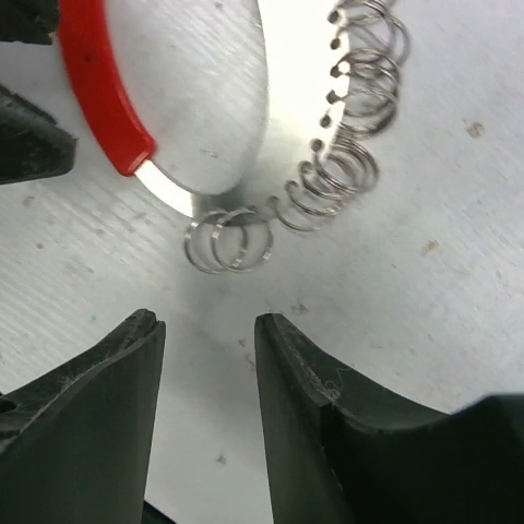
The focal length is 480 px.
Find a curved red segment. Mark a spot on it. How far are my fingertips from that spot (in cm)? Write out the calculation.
Where the fingertips would meet: pixel (206, 319), depth ~ 14.9 cm
Curved red segment: pixel (124, 139), depth ~ 16.6 cm
Forward = object depth - fingertip depth = 16.6 - 14.9 = 1.7 cm
Right of the fingertips ~ -2.9 cm
Down from the fingertips ~ -6.1 cm
Total distance = sqrt(forward**2 + right**2 + down**2) = sqrt(1.7**2 + (-2.9)**2 + (-6.1)**2) = 7.0 cm
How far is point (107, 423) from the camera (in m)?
0.081
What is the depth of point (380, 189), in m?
0.167
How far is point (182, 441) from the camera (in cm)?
19.3
